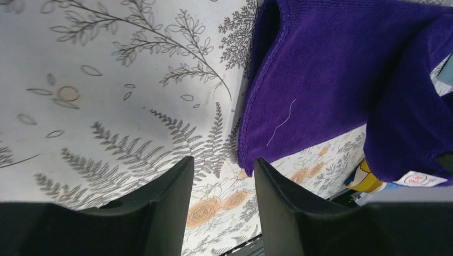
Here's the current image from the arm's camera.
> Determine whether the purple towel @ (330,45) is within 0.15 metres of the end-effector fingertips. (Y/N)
Y.
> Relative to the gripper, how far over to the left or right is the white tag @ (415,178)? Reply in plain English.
I need to move sideways to line up with the white tag @ (415,178), and the move is 0.160 metres right.
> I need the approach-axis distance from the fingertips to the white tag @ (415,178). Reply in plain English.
In the pointing direction, the distance still to close between the jaws and the white tag @ (415,178) is 0.011 metres.
